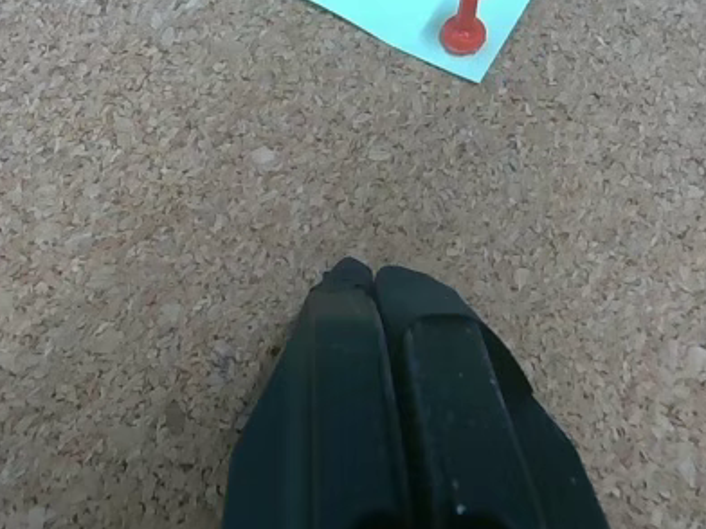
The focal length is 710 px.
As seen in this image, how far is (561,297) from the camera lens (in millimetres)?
110

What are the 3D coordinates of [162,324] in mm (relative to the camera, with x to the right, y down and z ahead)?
(-27, 9, 101)

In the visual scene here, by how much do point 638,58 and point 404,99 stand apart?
0.046 metres

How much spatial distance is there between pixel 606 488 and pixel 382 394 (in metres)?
0.048

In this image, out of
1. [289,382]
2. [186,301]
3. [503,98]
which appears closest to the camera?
[289,382]

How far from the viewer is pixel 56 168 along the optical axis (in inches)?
4.29

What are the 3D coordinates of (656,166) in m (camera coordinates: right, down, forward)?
(0.051, -0.017, 0.122)

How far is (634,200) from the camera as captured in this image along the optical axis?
0.119 meters

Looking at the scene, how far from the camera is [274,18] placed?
12.6cm

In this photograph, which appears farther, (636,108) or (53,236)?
(636,108)

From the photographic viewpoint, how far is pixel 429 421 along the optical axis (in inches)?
2.55

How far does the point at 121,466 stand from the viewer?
93 millimetres

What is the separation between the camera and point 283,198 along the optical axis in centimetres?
11.1

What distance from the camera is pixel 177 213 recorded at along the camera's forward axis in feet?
0.355

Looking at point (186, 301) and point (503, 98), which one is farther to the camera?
point (503, 98)

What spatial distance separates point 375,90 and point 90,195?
5.1cm

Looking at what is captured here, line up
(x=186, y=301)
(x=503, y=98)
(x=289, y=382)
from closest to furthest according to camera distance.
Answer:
(x=289, y=382)
(x=186, y=301)
(x=503, y=98)

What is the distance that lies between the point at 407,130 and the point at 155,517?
0.071 metres

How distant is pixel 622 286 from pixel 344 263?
4.3 cm

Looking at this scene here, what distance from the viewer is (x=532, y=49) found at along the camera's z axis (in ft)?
0.426

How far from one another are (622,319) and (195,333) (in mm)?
64

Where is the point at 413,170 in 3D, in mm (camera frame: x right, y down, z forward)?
(10, -16, 116)

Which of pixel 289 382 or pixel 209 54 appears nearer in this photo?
pixel 289 382
